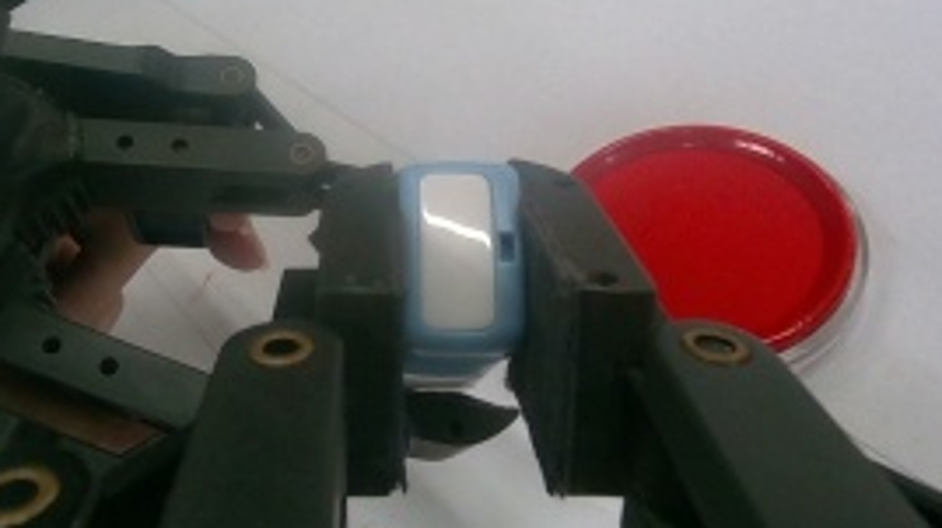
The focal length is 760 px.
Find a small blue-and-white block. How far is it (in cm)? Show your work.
Location: (449, 267)
Opposite edges: (460, 162), (465, 385)
Size in the image = sqrt((465 - 460)^2 + (385 - 162)^2) = 223 px
Physical size: about 2.8 cm
Distance from the camera = focal length * physical size / size in the image = 760 * 2.8 / 223 = 9.5 cm
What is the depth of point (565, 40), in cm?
28.5
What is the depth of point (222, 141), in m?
0.15
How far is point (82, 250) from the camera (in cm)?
17.4
